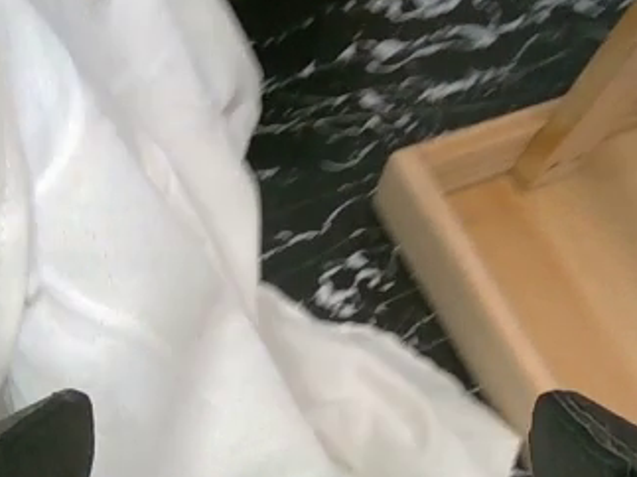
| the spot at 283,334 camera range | 41.5 cm |
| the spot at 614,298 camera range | 47.8 cm |
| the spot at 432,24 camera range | 57.9 cm |
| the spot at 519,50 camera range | 58.0 cm |
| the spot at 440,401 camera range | 41.6 cm |
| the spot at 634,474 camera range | 9.6 cm |
